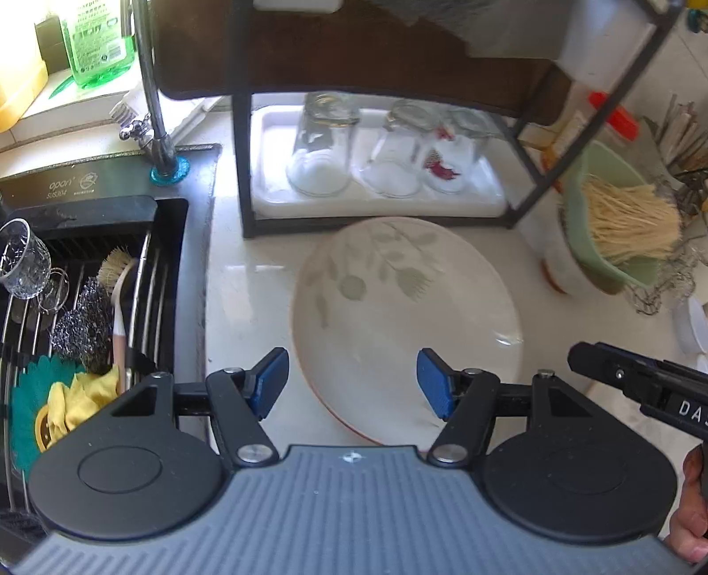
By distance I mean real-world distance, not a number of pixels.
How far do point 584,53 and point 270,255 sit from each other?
301 millimetres

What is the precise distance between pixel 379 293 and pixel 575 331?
23.1 centimetres

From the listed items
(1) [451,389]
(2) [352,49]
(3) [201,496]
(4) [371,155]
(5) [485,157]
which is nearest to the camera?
(3) [201,496]

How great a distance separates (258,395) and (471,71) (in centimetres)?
29.9

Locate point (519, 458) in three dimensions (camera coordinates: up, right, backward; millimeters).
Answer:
(-36, 33, -53)

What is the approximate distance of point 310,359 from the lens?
214 millimetres

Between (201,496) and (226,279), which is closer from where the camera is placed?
(201,496)

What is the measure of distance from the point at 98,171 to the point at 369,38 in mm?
303

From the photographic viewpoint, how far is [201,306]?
23.4 cm

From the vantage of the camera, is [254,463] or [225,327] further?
[225,327]

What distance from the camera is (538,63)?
0.767 feet

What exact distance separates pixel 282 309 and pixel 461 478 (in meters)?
0.210

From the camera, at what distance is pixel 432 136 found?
0.968 ft

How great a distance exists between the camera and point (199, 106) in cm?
28.7

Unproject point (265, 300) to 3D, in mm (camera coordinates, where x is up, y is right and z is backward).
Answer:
(-17, -67, -247)

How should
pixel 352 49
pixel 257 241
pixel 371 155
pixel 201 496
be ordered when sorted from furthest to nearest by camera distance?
pixel 371 155 → pixel 257 241 → pixel 352 49 → pixel 201 496

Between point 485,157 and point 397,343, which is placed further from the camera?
point 485,157

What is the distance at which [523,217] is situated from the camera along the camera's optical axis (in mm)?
362

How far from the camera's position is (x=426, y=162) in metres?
0.323

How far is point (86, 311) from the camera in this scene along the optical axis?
230mm

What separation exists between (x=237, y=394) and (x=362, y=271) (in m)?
0.194

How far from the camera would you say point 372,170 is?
0.318 meters

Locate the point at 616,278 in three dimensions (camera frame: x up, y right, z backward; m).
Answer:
(0.000, 0.246, -0.238)
